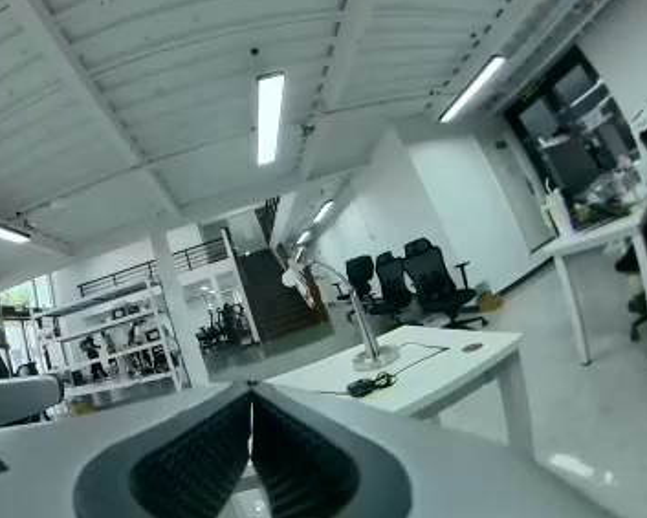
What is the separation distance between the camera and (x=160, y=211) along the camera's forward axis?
3736mm

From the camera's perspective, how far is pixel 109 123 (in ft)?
5.21

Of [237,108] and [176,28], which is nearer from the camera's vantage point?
[176,28]

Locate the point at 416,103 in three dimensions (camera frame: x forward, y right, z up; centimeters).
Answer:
(368.9, 140.6, 216.0)

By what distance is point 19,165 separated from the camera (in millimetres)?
1516

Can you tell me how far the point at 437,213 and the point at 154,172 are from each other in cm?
364.7

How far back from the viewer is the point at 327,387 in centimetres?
80.0

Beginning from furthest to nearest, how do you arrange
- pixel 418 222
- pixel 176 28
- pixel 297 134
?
pixel 418 222 > pixel 297 134 > pixel 176 28

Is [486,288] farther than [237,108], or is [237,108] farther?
[486,288]

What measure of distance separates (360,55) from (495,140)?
3.23m

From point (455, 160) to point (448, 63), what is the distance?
1435mm

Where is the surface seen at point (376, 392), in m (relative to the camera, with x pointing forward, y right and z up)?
(0.661, 0.140, -0.324)

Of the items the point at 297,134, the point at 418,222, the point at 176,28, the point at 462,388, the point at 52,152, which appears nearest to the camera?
the point at 462,388

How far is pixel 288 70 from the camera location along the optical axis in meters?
2.23

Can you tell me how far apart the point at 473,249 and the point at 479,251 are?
0.10 metres

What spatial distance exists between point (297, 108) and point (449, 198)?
7.887ft

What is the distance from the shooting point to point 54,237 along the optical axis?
111.78 inches

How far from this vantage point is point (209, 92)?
206.0cm

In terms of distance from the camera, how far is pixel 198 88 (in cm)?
196.6

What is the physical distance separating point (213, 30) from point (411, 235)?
12.320 ft

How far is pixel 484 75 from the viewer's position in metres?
2.69

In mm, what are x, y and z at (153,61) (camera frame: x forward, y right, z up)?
(1487, -1155, 1472)

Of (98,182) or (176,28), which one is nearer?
(176,28)
